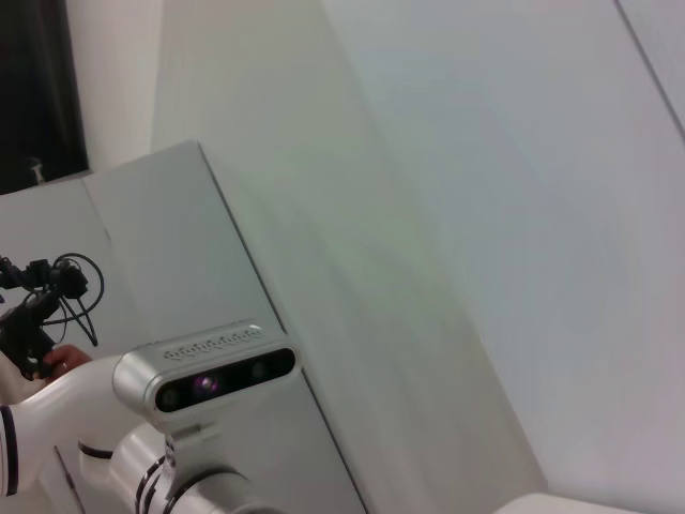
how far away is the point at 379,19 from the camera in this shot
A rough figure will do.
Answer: 76 centimetres.
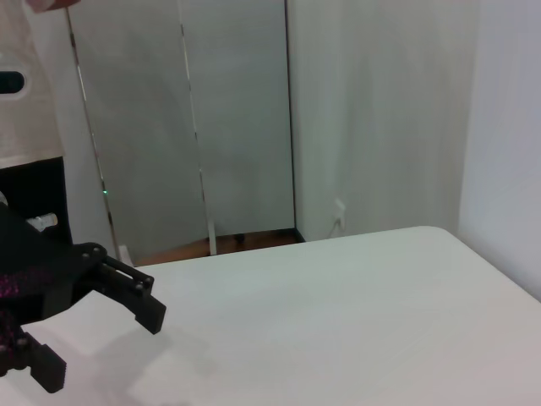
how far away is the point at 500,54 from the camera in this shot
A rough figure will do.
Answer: 58 centimetres.
